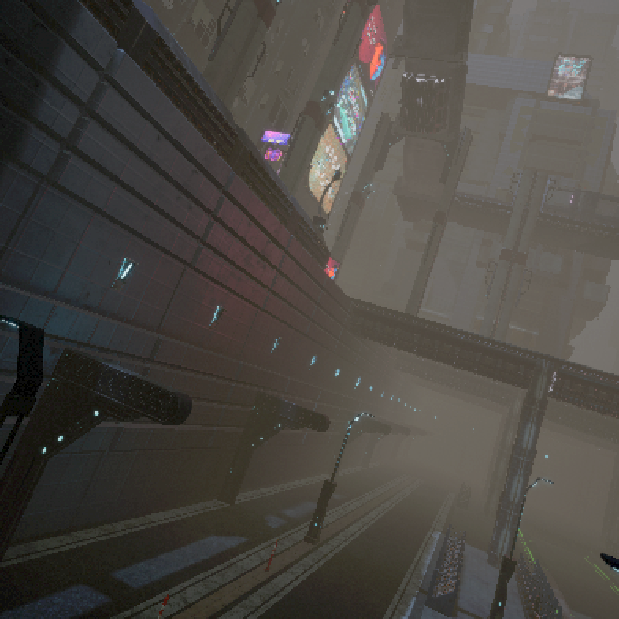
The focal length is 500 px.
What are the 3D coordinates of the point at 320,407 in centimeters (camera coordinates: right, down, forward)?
(86, 622, 3397)

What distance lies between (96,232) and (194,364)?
6949 mm

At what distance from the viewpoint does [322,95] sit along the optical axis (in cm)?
3067

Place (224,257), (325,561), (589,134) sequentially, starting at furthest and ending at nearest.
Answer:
1. (589,134)
2. (325,561)
3. (224,257)

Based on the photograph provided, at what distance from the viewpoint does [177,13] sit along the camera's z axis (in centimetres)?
2721

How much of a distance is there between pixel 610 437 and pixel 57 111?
50523 millimetres

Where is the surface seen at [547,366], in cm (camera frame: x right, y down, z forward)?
(1463, 339, 3038)

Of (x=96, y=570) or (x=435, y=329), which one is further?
(x=435, y=329)

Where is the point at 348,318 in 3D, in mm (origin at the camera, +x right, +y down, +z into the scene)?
(2771, 504, 34264)

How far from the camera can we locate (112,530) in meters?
16.9

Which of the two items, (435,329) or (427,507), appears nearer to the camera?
(435,329)

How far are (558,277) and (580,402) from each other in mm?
26138

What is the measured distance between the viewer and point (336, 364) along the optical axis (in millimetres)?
35288

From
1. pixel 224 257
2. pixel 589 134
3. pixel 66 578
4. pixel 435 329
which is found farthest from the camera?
pixel 589 134

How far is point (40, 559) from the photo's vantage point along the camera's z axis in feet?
45.0

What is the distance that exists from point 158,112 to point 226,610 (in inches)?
522

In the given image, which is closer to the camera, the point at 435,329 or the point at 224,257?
the point at 224,257

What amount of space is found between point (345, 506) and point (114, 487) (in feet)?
57.8

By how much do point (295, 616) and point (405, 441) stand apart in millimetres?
67988

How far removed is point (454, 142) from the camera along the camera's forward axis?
136 feet

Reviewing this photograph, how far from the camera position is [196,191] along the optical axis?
15744mm

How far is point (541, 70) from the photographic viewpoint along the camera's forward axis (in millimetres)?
62631

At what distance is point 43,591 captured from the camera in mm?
12452
